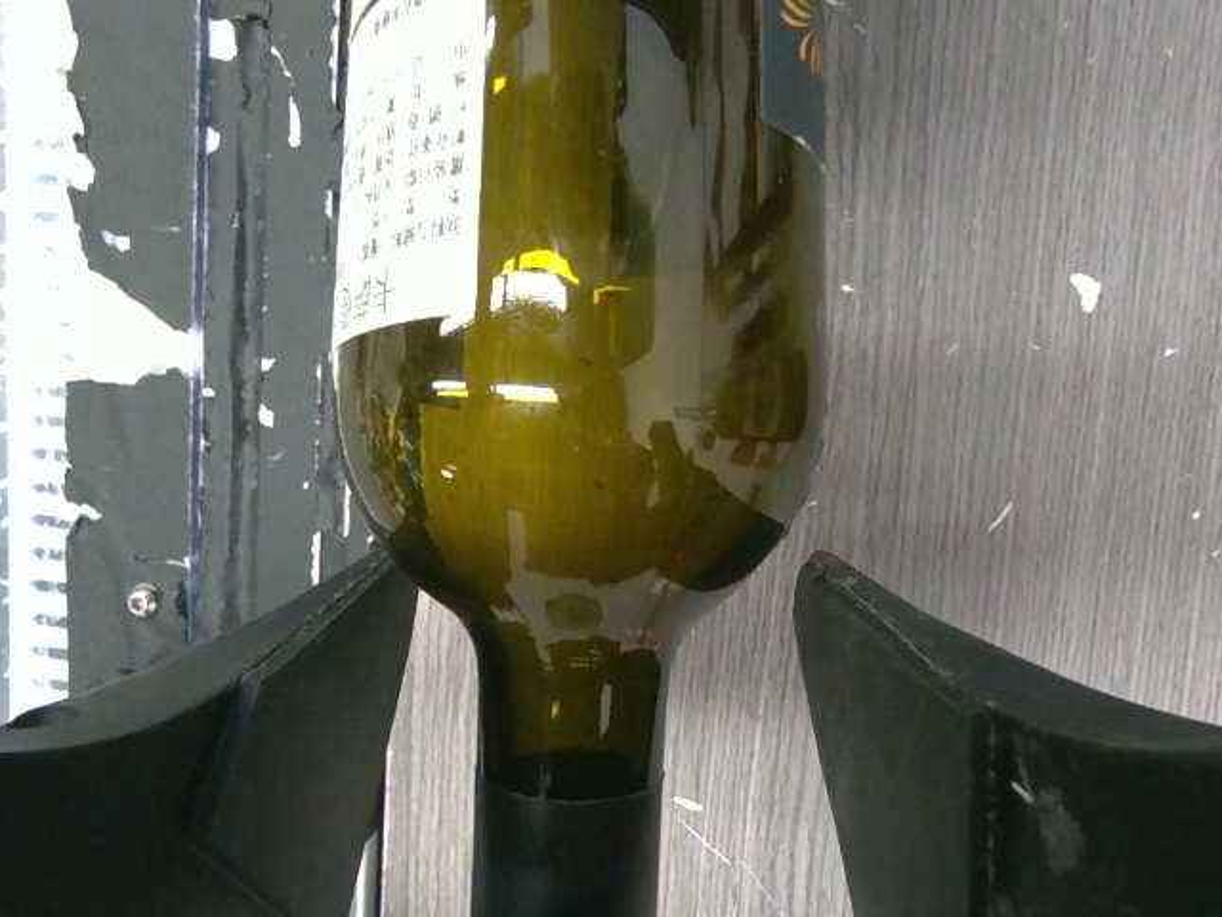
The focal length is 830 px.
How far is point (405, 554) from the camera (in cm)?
11.1
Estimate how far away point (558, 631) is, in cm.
10.6
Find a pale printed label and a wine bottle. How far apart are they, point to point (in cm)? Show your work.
Pale printed label: pixel (413, 109), depth ≈ 10.3 cm
Wine bottle: pixel (575, 323), depth ≈ 9.4 cm
Gap in the image plane ≈ 3.5 cm
Depth gap = 10.3 - 9.4 = 0.9 cm
Distance = √(gap in the image plane² + depth gap²) = √(3.5² + 0.9²) = 3.6 cm
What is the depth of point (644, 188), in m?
0.10
